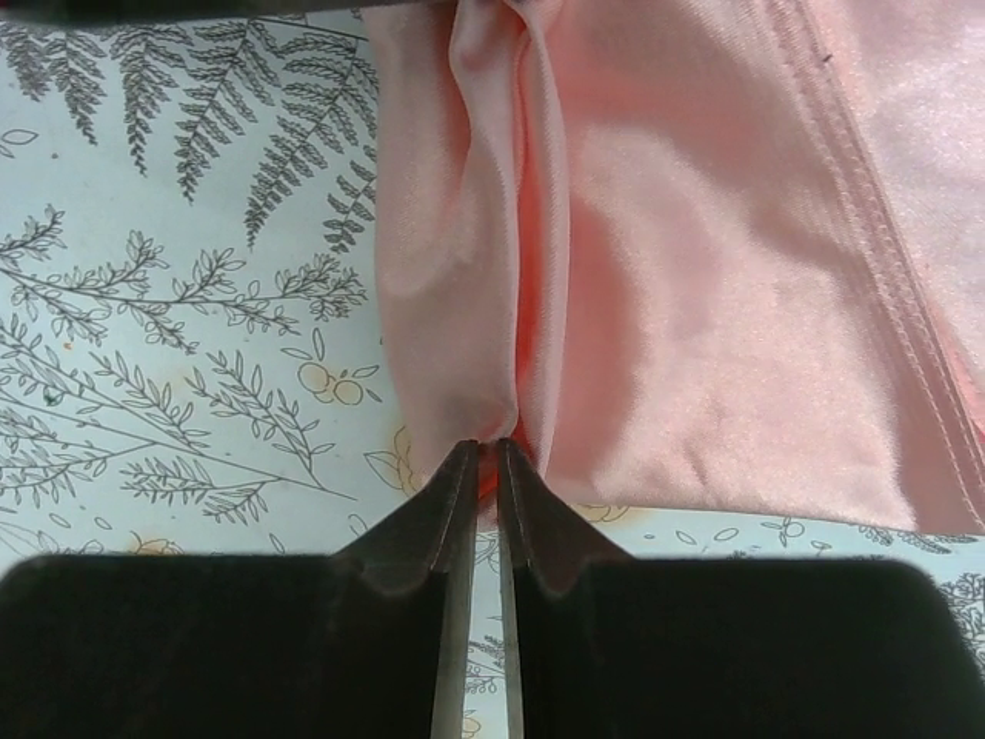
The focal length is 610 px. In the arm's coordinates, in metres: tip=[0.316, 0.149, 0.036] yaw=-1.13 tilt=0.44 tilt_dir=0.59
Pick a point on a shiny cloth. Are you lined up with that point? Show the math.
Shiny cloth: pixel (679, 230)
Where the gripper would land: (487, 454)
Gap right in the image ≈ 0.044 m
Gap up in the image ≈ 0.051 m
Image right, in the arm's axes = (cos(yaw), sin(yaw)) = (cos(-1.13), sin(-1.13)) = (0.427, -0.904)
Image up, in the arm's axes = (-sin(yaw), cos(yaw)) = (0.904, 0.427)
Move = gap right · image right + gap up · image up = 0.044 · (0.427, -0.904) + 0.051 · (0.904, 0.427) = (0.065, -0.018) m
Target = tip + move = (0.316, 0.149) + (0.065, -0.018) = (0.381, 0.131) m
Distance to move = √(0.065² + (-0.018)²) = 0.067 m
Lined up (within 0.02 m)? 0.067 ≥ 0.02, so no
